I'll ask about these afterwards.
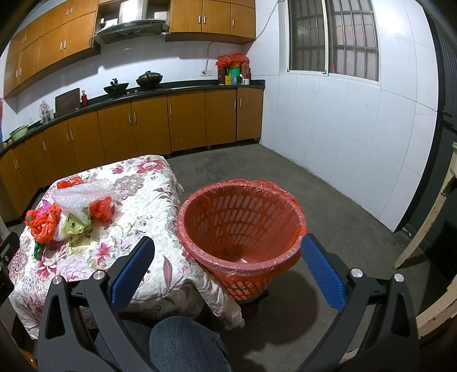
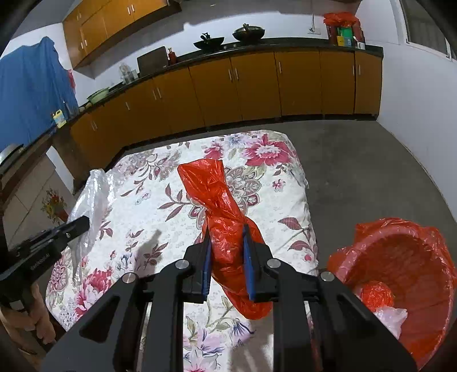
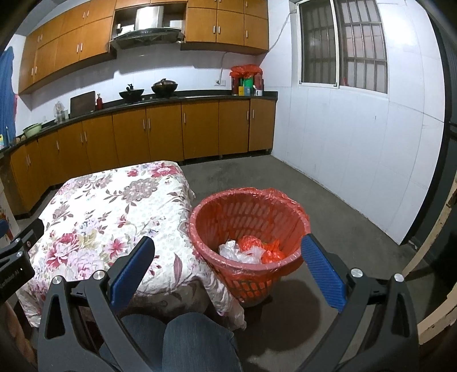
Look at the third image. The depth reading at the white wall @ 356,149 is 1.1 meters.
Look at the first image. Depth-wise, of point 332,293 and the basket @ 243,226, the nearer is point 332,293.
